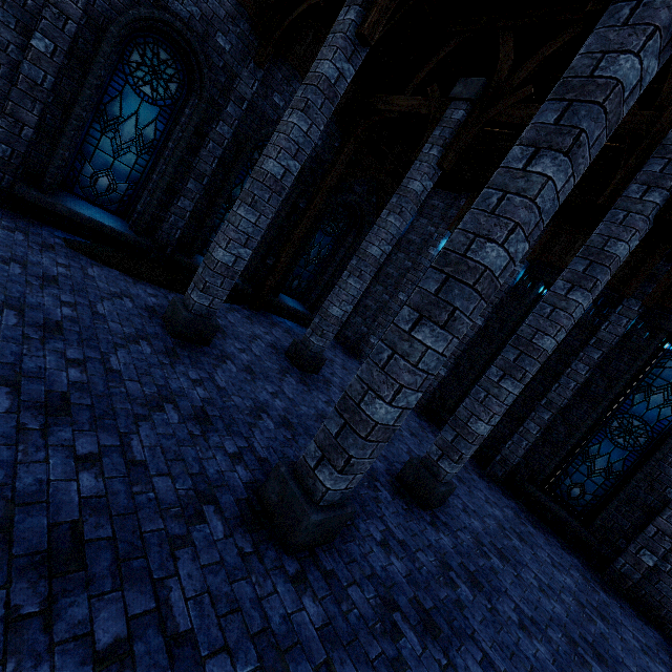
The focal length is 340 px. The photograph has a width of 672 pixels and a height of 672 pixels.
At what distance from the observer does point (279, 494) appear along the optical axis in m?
3.37

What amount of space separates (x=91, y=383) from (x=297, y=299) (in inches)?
353

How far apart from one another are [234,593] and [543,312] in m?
5.27

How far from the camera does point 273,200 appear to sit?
5.58 metres

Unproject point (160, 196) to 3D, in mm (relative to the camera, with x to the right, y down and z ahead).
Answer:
(-3999, -3164, 7641)

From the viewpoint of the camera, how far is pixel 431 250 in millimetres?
12211

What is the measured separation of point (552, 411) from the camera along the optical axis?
28.6ft

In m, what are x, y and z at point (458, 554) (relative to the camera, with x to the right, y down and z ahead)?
(1.78, 3.19, 4.89)

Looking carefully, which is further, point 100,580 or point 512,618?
point 512,618

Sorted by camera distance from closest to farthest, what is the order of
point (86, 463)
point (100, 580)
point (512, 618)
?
point (100, 580)
point (86, 463)
point (512, 618)

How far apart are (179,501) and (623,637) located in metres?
7.52

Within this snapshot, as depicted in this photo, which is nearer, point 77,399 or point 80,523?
point 80,523

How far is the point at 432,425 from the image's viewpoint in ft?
34.9

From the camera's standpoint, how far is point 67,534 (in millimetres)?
2295

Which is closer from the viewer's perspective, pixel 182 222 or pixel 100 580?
pixel 100 580

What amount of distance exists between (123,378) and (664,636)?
1073 centimetres

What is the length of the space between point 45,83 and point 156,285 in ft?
12.6

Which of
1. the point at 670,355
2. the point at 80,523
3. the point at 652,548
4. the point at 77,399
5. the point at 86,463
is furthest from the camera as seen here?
the point at 670,355

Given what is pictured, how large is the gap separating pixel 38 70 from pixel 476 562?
35.3 feet

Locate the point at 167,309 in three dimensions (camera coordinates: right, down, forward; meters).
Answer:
(-3.03, -0.48, 6.04)

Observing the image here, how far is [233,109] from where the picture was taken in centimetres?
776

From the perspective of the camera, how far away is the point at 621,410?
827 centimetres

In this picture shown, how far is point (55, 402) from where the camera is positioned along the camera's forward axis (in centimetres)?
319
